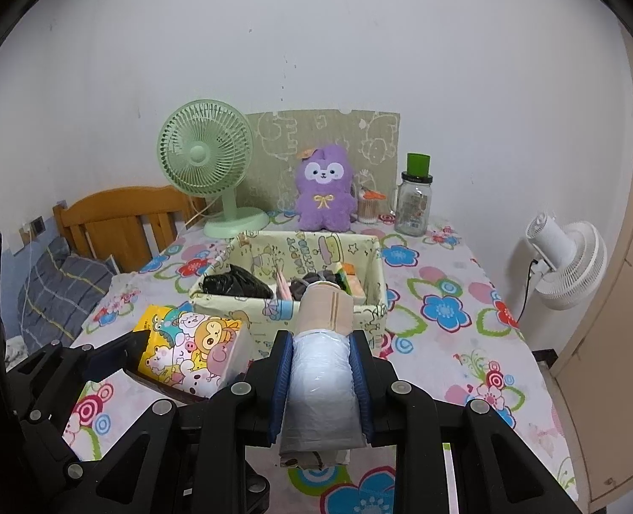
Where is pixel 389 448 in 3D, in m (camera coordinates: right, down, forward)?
(0.067, 0.174, 0.186)

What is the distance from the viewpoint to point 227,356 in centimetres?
11.9

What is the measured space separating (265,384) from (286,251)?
0.293 m

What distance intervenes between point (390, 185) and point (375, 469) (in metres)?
0.646

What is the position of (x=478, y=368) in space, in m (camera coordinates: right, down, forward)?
(0.197, 0.133, 0.253)

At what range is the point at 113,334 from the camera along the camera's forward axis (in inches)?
12.18

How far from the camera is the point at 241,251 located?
0.356m

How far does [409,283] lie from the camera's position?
41.6 centimetres

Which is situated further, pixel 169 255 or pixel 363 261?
pixel 169 255

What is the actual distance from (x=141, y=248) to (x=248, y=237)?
73.4cm

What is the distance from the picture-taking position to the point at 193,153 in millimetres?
446

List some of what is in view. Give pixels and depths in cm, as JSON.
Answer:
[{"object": "plastic-wrapped roll", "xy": [321, 363], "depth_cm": 9.9}, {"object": "divided fabric box", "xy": [288, 308], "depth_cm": 22.5}]

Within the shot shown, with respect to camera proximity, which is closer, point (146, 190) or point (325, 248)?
point (325, 248)

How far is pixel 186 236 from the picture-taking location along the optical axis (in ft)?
2.024

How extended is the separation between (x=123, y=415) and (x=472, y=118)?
0.914 meters

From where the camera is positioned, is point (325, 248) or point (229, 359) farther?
point (325, 248)

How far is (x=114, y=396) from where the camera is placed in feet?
0.708

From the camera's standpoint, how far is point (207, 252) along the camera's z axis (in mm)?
532
